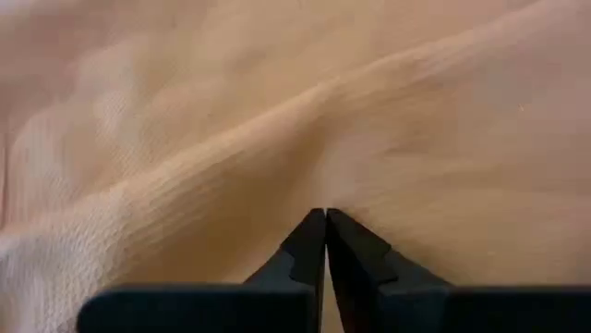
Estimate the true distance between point (510, 318) and point (311, 265). Tell me briefly. approx 3.7 cm
Estimate the true distance between point (421, 275) and point (384, 252). Tell me briefly. approx 1.1 cm
Estimate the true distance between point (343, 312) and point (328, 292). Tell me briefly. approx 3.0 cm
What's nearer the camera in this picture, point (343, 312) or point (421, 275)? Tell me briefly. Point (421, 275), it seems.
Can you see whether point (311, 265) or point (510, 318) is farther from the camera? Answer in a sentence. Point (311, 265) lies farther out.
